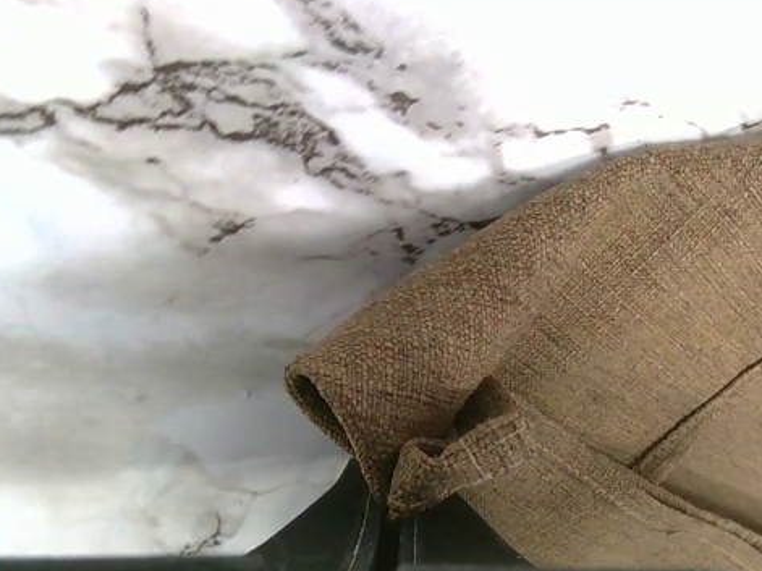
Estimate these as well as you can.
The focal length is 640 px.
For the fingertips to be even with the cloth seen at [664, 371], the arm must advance 1.1 in.
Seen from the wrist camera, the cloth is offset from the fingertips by 2.8 in right.
